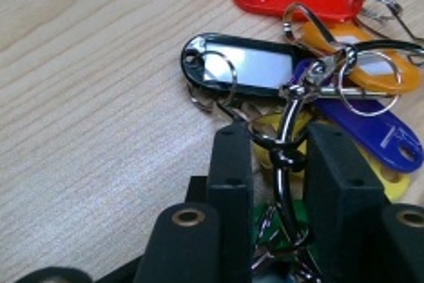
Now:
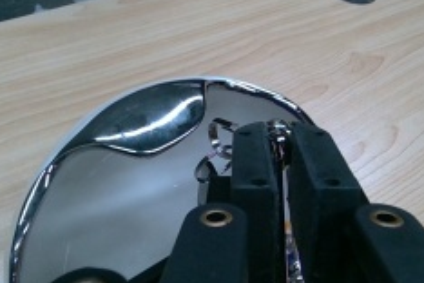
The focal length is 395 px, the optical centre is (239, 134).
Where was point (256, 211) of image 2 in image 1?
on the gripper
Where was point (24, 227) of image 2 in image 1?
moved
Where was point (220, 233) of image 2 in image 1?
on the gripper
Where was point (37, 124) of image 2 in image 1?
out of view
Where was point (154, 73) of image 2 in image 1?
out of view
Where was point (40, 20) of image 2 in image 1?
out of view
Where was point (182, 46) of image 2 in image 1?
out of view
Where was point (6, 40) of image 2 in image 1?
out of view
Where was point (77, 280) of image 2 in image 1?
on the gripper
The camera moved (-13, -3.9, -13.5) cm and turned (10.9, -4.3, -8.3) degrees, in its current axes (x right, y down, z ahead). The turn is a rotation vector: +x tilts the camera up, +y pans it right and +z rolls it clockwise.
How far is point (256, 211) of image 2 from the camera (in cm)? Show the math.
Same point in image 1: it moves with the camera, so can't triangulate
Depth by eye ≈ 7.9 cm
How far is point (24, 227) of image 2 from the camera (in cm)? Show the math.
Same point in image 1: it moved, so can't triangulate
Depth by eye ≈ 12.1 cm
